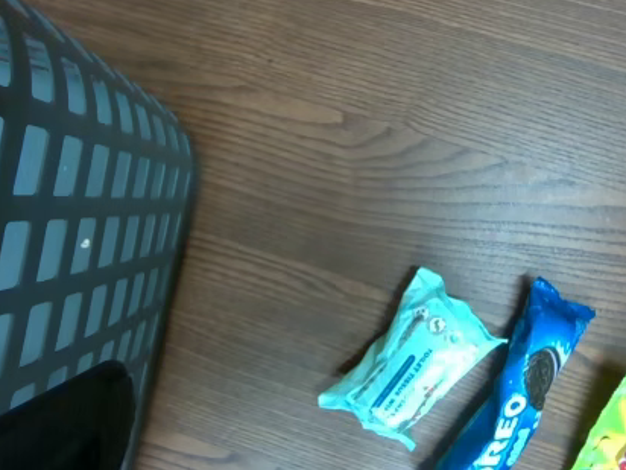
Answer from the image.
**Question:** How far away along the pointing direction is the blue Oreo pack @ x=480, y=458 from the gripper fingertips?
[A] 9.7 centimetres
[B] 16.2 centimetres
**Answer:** B

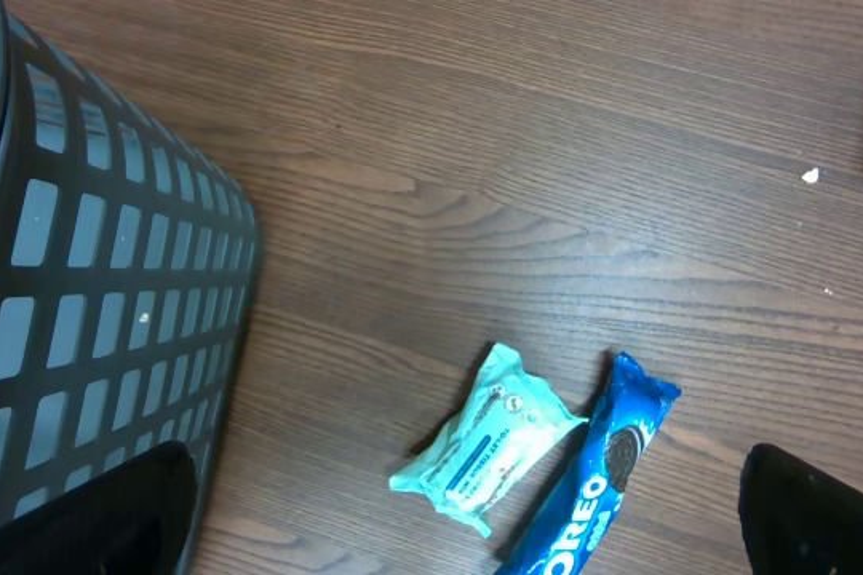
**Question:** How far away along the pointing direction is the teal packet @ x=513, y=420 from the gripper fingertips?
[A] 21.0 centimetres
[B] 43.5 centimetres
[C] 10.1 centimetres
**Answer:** A

